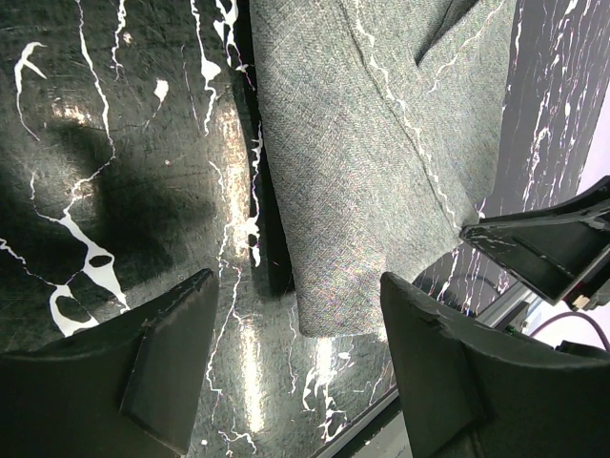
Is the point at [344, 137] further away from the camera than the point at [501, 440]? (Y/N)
Y
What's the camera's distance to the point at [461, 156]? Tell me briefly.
About 28.1 cm from the camera.
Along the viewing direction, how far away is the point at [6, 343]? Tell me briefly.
About 12.2 cm from the camera.
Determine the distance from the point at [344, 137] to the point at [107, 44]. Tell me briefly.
approx 10.0 cm
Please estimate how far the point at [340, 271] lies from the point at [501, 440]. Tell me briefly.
Best guess: 11.8 cm.
